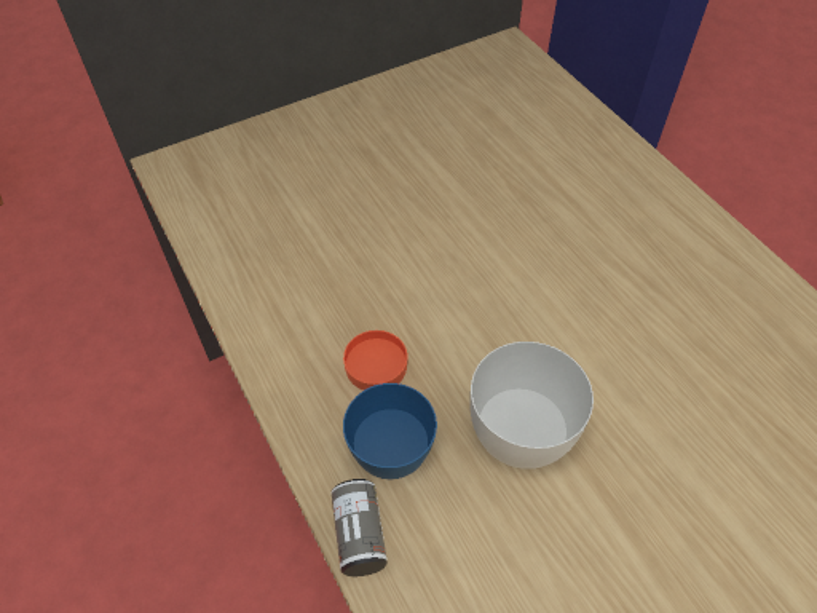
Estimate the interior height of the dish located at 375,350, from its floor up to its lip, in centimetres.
2.2 centimeters

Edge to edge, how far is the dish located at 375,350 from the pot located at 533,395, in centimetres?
12.8 centimeters

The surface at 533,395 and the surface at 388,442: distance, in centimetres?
25.5 centimeters

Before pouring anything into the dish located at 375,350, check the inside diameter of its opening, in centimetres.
10.3 centimeters

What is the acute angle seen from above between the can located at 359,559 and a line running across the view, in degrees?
80°

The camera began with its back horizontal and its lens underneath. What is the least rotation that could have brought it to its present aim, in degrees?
36°

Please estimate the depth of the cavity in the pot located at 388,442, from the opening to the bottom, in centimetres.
6.2 centimeters

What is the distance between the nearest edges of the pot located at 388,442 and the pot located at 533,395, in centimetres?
5.3 centimeters

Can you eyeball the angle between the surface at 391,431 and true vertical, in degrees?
90°

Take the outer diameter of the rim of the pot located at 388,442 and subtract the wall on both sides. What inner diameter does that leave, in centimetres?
13.8 centimeters

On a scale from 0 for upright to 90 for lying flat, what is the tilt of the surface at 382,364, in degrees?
90°

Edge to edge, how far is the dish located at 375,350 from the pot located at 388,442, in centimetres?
2.8 centimeters

